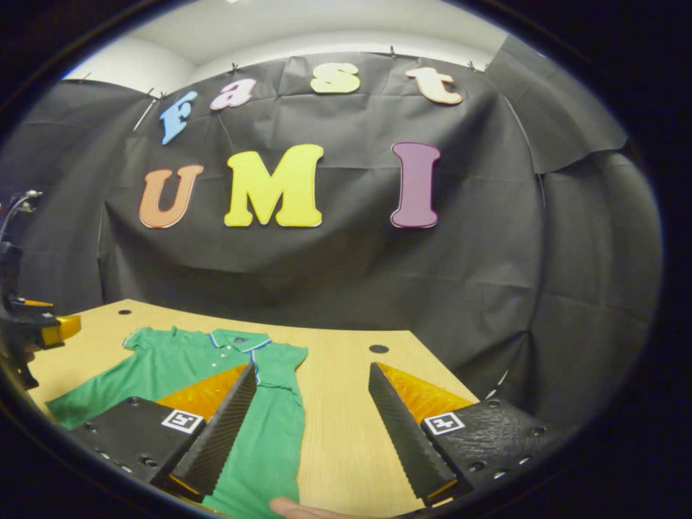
For the point at (267,99) versus the shirt @ (176,364), the deeper object is the point at (267,99).
In camera coordinates, the point at (186,332) has a depth of 19.3 in.
By my estimate, the point at (251,184) is 26.8 in from the camera.
Straight-line distance, the shirt @ (176,364) to the point at (401,318): 25.8 in.
